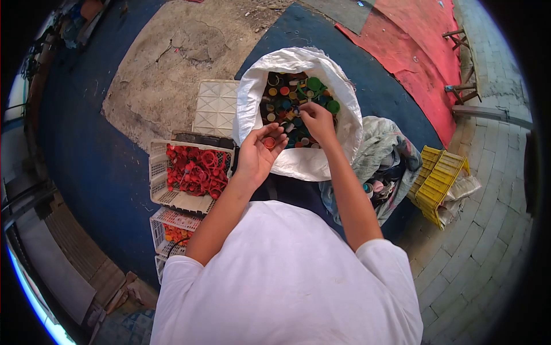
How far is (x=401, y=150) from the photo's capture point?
680mm

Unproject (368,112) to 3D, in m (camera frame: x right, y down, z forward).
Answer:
(0.829, -0.508, 1.251)

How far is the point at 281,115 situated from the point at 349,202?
0.425 m

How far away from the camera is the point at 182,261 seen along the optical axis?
293 millimetres

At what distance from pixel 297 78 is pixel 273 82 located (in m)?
0.095

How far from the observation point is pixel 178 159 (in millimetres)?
928

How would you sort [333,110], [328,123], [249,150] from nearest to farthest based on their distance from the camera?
[249,150] → [328,123] → [333,110]

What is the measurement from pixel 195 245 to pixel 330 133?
16.23 inches

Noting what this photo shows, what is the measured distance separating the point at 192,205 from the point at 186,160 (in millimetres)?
257

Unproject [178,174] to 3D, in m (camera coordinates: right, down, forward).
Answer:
(-0.541, 0.004, 0.947)

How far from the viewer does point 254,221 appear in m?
0.345

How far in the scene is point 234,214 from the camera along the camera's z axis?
0.357 m

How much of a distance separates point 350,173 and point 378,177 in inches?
22.82

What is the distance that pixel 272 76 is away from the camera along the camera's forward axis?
0.608 m

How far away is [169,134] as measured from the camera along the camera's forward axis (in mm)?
1306

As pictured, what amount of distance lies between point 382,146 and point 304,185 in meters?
0.367

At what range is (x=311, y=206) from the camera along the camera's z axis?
1.885 ft

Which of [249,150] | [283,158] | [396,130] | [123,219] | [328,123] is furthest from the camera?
[123,219]

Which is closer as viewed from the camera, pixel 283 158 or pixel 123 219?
pixel 283 158

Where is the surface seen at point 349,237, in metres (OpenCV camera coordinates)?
(0.185, 0.148, 0.360)

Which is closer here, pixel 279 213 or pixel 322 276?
pixel 322 276

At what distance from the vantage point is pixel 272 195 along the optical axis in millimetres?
473

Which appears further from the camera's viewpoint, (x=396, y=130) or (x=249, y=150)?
(x=396, y=130)
